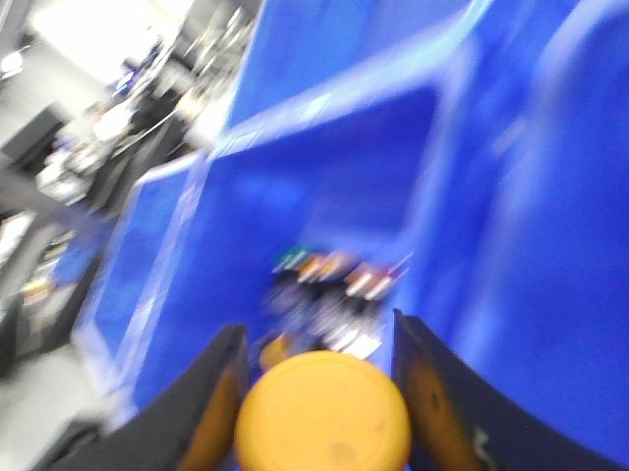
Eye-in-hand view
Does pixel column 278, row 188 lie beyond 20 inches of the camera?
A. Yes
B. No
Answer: A
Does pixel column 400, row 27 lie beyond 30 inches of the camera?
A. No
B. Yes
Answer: A
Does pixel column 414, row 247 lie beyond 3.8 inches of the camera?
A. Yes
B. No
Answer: A
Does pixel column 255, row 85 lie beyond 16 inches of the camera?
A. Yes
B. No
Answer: A
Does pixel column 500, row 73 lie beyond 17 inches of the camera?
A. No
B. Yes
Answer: A
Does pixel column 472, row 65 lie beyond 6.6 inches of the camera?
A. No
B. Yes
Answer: B
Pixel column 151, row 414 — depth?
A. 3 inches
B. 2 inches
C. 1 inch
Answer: A
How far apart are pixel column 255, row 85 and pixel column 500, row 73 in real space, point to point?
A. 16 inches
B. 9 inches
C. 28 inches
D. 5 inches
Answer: A
